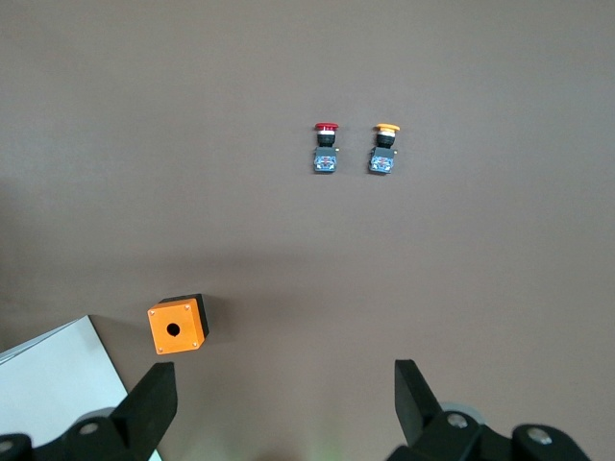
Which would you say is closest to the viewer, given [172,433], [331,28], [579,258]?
[331,28]

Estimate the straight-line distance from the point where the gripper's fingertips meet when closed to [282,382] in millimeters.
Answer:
564

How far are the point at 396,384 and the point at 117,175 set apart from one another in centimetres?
62.6

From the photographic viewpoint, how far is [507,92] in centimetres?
61.4

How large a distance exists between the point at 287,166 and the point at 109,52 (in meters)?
0.35

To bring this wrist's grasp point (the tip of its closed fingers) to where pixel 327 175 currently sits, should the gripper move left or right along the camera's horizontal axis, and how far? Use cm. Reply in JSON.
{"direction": "right", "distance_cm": 4.1}

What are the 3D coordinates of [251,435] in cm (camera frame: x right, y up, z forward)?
(-11.0, -38.4, 69.7)

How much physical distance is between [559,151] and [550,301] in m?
0.26

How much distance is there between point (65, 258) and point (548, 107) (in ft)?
2.86

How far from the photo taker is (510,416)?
688 mm

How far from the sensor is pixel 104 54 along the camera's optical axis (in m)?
0.61

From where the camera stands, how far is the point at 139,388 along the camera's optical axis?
5.17 inches

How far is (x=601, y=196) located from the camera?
634 mm

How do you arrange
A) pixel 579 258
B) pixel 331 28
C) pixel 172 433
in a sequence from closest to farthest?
pixel 331 28 < pixel 579 258 < pixel 172 433

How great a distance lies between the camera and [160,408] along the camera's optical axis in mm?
135

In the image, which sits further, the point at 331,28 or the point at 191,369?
the point at 191,369

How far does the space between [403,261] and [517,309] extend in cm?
22.7

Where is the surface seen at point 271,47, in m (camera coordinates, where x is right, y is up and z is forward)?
(-0.063, 0.303, 0.608)

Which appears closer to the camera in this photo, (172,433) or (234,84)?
(234,84)

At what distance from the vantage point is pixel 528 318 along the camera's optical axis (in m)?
0.66

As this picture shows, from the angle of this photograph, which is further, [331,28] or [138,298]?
[138,298]

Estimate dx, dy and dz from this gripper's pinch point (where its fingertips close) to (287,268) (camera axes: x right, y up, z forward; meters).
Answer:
(-0.027, -0.004, 0.491)

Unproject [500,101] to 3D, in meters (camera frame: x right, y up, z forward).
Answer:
(0.318, 0.218, 0.616)

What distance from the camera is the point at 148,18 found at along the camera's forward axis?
604mm

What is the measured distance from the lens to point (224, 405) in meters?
0.69

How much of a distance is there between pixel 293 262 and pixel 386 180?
0.705 feet

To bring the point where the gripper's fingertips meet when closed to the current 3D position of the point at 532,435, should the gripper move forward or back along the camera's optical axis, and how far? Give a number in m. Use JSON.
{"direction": "back", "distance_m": 0.068}
